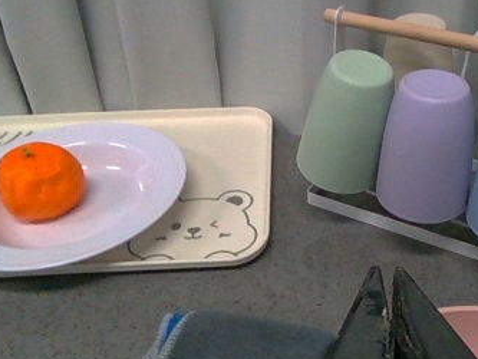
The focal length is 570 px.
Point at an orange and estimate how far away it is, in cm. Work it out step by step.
Location: (39, 175)
Edges: (28, 144), (52, 218)
Apparent size = sqrt((52 - 28)^2 + (218 - 144)^2) = 78 px
Physical size ≈ 7.1 cm
Distance from the camera = focal length * physical size / apparent size = 570 * 7.1 / 78 = 51.9 cm
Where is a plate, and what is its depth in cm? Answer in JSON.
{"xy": [134, 167], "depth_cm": 60.3}
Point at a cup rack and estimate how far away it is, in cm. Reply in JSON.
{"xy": [454, 236], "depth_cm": 51.2}
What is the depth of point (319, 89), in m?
0.470
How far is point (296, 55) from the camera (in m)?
0.639
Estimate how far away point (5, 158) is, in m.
0.517
